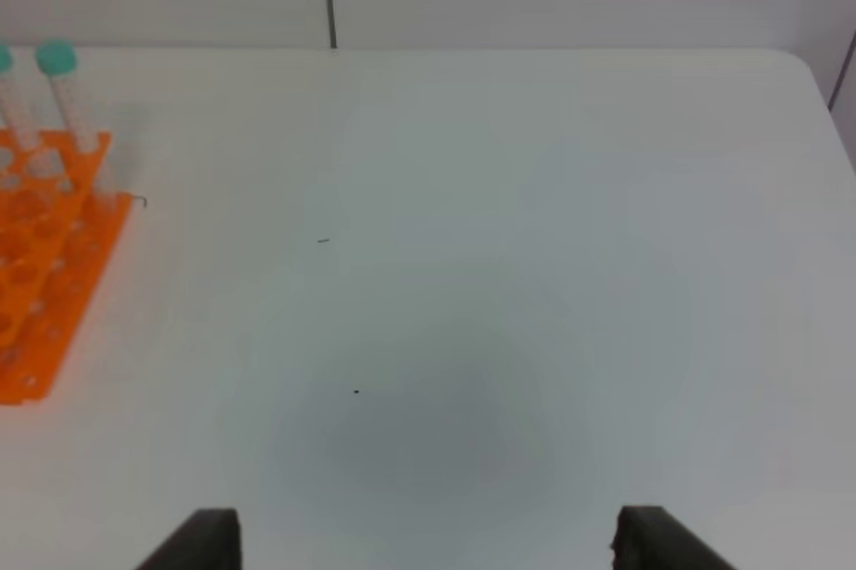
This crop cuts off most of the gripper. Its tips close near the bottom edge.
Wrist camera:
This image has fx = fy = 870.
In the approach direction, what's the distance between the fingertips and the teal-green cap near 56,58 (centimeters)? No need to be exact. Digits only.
40
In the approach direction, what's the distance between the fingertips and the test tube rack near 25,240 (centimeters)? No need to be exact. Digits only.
35
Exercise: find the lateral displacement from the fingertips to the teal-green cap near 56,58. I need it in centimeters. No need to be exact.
17 to the left
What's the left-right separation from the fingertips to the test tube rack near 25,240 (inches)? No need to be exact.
7 to the left
